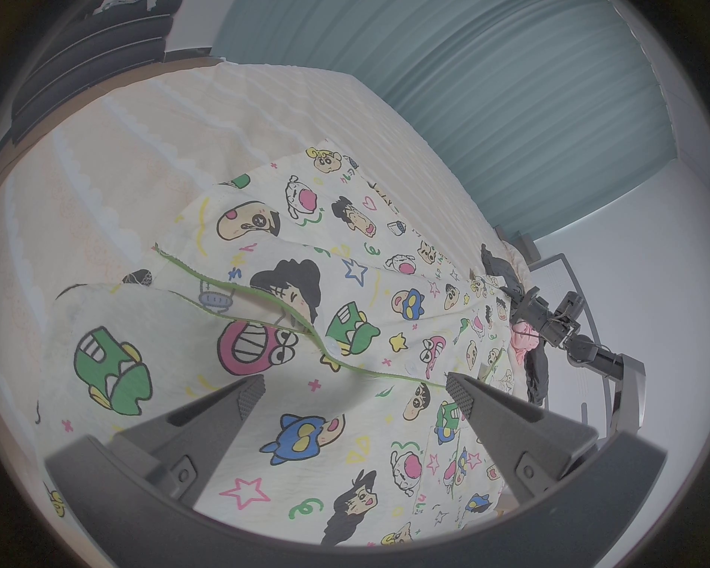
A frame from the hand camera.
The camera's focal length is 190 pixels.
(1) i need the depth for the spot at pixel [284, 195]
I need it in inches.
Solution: 6.3in
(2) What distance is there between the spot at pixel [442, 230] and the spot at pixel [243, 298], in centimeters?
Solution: 41.8cm
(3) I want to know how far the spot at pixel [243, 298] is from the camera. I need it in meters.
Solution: 0.108m
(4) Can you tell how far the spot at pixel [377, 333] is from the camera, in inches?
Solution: 6.6in
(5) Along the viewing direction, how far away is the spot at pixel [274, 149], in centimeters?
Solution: 18.2cm
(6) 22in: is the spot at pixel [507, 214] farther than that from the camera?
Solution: Yep
